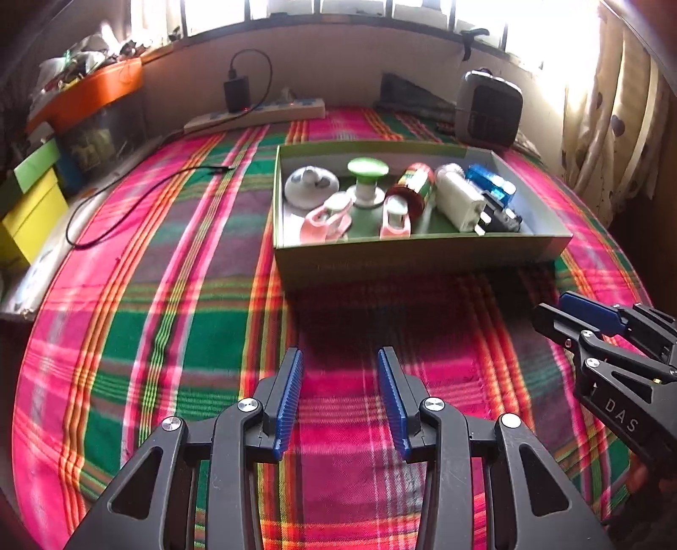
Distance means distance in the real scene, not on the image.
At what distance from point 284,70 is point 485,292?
1.716 ft

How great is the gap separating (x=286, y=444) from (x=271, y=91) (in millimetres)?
569

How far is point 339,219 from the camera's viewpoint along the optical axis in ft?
0.54

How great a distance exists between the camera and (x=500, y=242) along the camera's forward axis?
0.475 feet

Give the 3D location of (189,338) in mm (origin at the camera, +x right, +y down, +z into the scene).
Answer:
(-87, 30, 133)

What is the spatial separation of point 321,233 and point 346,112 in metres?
0.39

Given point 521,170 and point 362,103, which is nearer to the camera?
point 521,170

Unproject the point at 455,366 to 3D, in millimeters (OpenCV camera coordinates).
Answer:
(64, 43, 127)

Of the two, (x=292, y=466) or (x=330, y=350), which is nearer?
(x=292, y=466)

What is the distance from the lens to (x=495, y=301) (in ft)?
0.50

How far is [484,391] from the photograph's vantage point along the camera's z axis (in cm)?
11.7

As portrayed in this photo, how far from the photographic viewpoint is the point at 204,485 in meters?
0.09

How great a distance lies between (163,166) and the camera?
0.935 ft

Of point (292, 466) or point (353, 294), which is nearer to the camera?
point (292, 466)

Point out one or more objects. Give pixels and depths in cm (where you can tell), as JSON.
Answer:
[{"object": "white plug", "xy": [459, 202], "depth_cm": 17.9}, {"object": "red-capped bottle", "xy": [414, 188], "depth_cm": 17.2}, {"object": "green-topped knob", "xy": [367, 168], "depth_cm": 19.0}, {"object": "orange bin", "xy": [93, 89]}, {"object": "black cable", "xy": [132, 211]}, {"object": "shallow green box", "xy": [419, 254], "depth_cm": 14.2}]

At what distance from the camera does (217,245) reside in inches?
7.07

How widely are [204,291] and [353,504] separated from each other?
148 mm

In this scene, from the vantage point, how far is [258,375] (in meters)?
0.12
